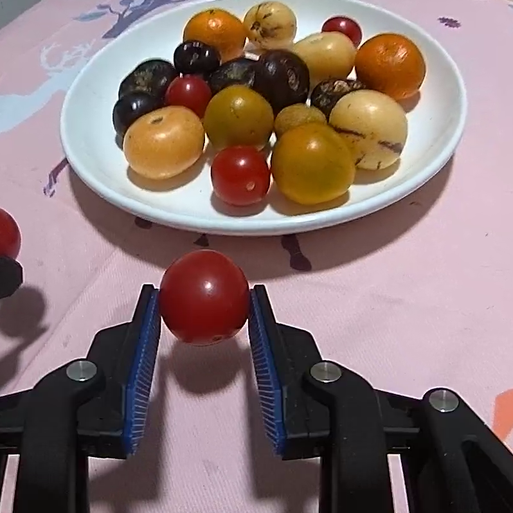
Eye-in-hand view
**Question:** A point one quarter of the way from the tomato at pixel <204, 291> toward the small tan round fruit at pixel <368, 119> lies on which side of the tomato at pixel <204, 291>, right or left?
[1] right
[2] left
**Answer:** [1]

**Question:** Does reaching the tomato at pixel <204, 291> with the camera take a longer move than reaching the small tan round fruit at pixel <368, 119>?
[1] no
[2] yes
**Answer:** [1]

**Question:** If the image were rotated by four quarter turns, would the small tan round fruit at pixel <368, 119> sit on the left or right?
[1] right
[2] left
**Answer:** [1]

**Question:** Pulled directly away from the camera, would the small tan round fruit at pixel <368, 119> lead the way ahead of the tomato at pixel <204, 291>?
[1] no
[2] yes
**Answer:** [2]

